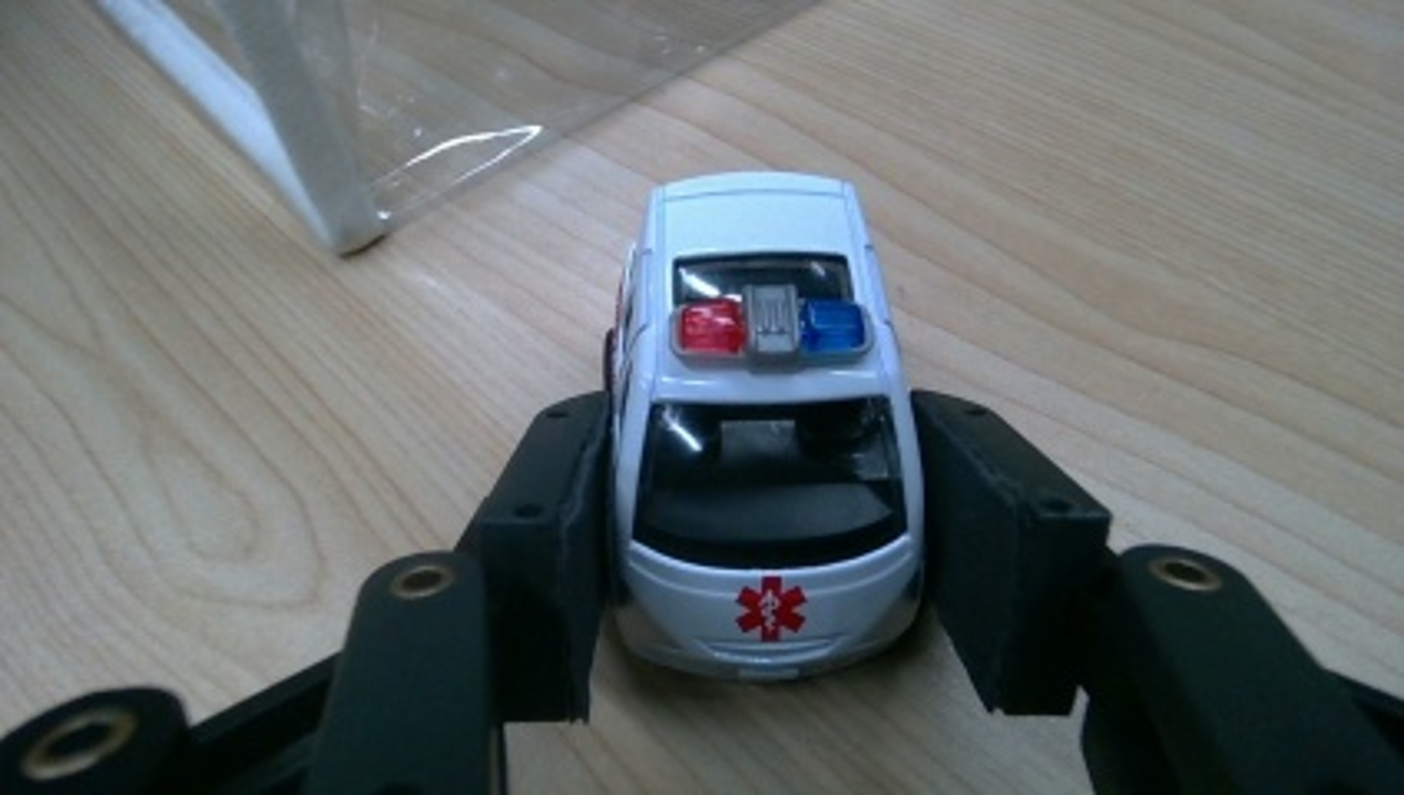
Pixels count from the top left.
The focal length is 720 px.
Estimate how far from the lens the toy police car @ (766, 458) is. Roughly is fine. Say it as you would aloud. three inches
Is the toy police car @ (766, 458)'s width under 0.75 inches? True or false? false
